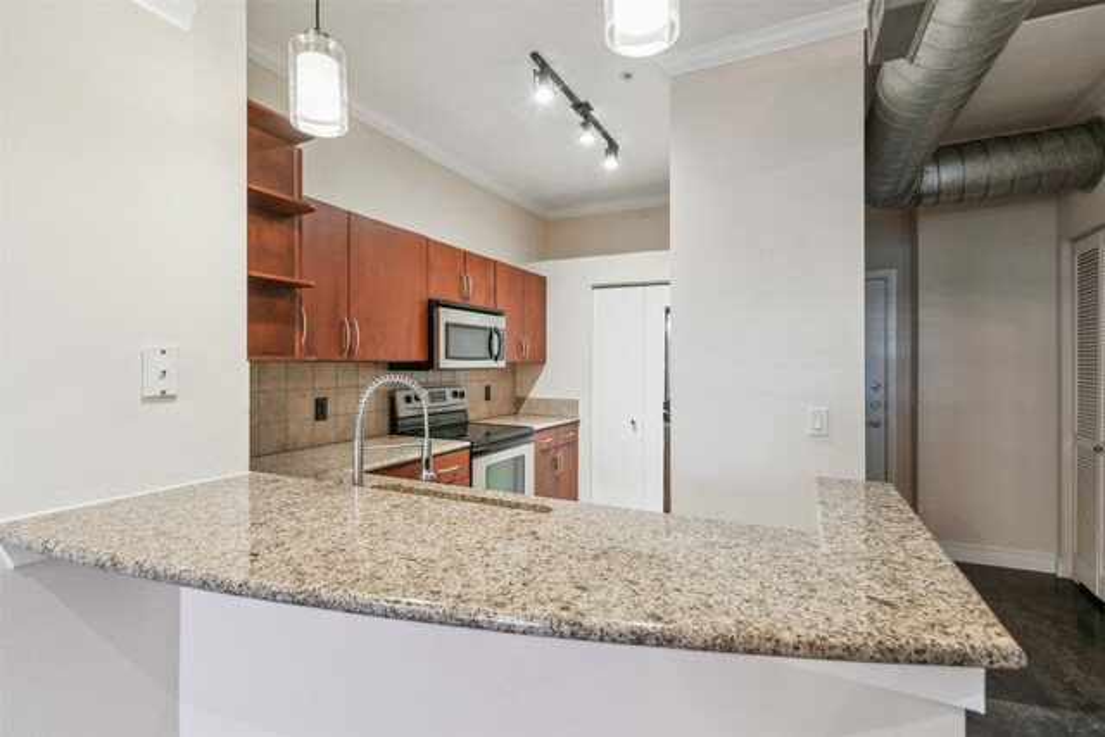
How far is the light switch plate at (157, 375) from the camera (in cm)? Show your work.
Edges: (159, 345), (159, 399)
Physical size ≈ 13.0 cm
Apparent size = 399 - 345 = 54 px
Focal length ≈ 520 px
Distance = focal length × physical size / apparent size = 520 × 13.0 / 54 = 125.2 cm
